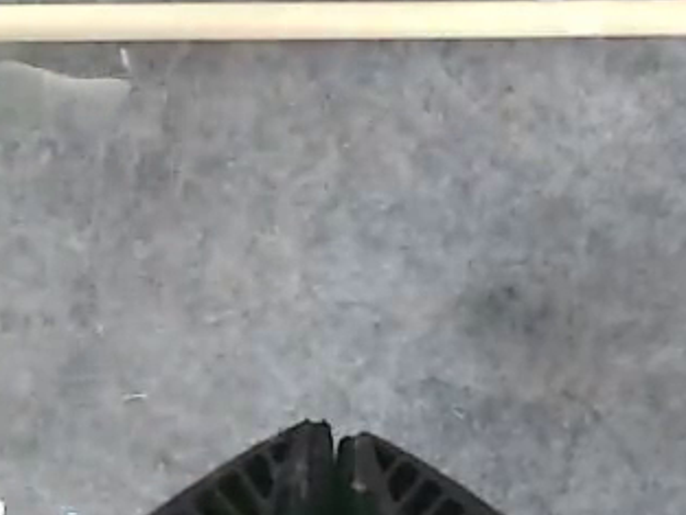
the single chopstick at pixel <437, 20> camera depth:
16.1 cm
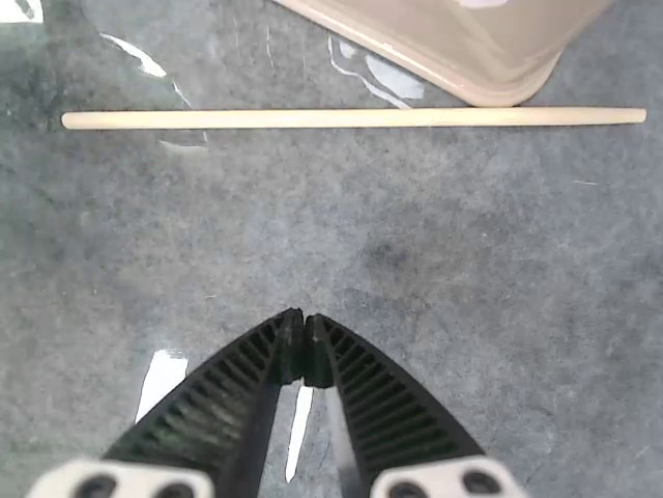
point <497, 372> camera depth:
15.7 cm
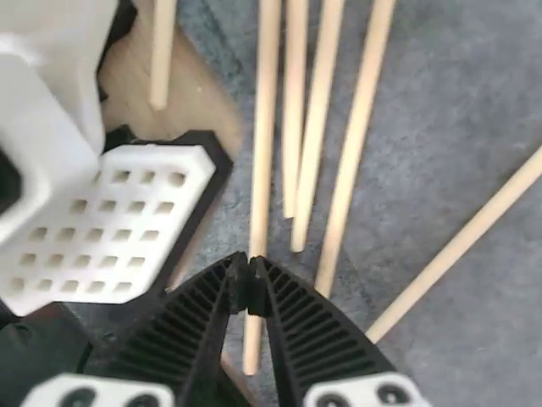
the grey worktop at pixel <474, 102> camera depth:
11.9 cm
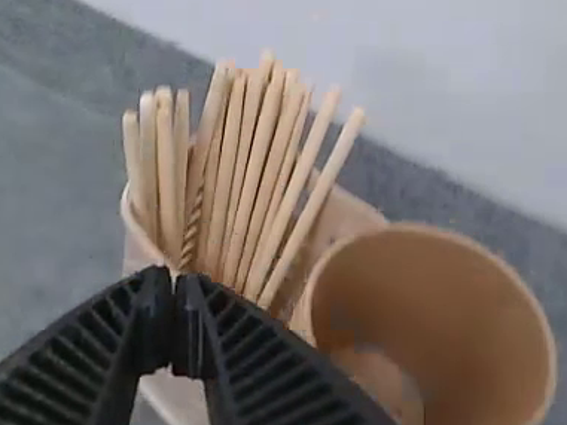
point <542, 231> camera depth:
48.9 cm
